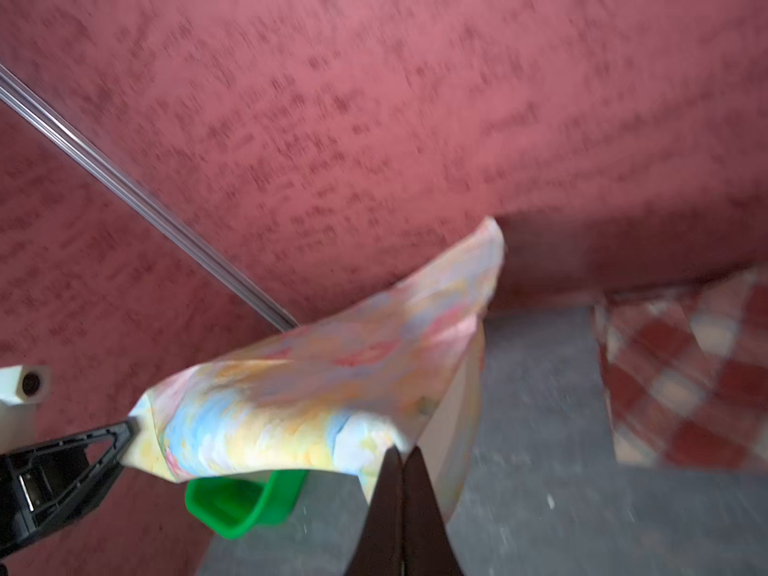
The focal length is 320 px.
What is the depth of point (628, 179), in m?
0.398
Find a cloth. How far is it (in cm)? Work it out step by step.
Pixel: (734, 363)
Edges: (728, 278), (728, 469)
Size in pixels = 469 - 278 = 191 px
Actual size: about 20.6 cm
Distance from the camera = focal length * actual size / size in pixels = 320 * 20.6 / 191 = 34.5 cm
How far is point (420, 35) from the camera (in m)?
0.345
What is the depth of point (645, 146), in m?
0.367
